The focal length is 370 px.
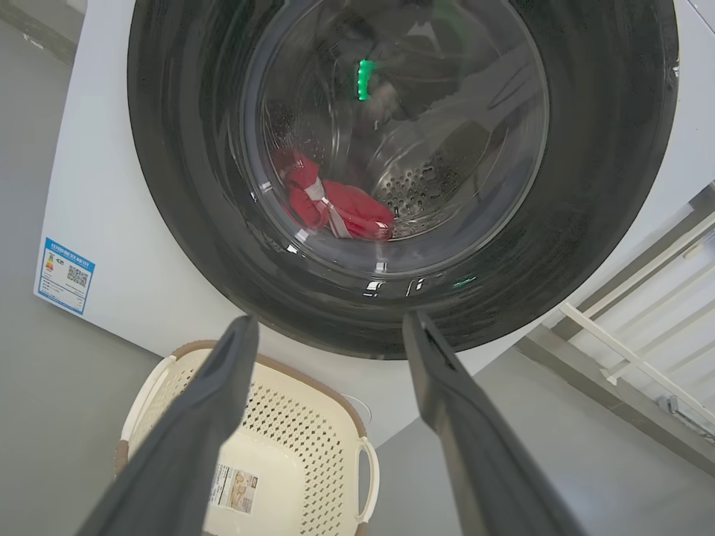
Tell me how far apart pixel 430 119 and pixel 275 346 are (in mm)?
351

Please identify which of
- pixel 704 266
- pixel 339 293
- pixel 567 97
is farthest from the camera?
pixel 704 266

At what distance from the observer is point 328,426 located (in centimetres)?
53.2

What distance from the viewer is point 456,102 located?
0.39m

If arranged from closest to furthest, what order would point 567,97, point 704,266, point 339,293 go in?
point 567,97
point 339,293
point 704,266

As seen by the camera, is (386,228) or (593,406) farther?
(593,406)

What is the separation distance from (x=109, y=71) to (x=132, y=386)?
15.74 inches

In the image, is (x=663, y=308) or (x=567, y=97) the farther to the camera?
(x=663, y=308)

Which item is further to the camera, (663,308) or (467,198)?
(663,308)

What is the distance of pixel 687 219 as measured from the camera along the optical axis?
4.007 feet

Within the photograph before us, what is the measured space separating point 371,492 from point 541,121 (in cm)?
44.0

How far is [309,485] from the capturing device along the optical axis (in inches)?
20.44

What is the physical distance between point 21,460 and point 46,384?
0.09 meters

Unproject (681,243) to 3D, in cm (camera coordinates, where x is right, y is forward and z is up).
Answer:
(112.0, 127.2, 8.6)

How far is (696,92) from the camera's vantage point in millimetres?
317

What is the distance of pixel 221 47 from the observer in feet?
0.99

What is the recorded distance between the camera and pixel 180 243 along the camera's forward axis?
385 mm

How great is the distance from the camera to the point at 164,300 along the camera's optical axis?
46.6 cm

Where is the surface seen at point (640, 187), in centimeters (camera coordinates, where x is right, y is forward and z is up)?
(25.0, 32.5, 7.1)

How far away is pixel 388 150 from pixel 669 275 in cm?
143.2

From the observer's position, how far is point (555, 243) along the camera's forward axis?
1.185ft

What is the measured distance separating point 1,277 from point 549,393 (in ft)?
4.87

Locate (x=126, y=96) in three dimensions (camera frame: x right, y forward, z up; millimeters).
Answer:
(-219, 329, 163)
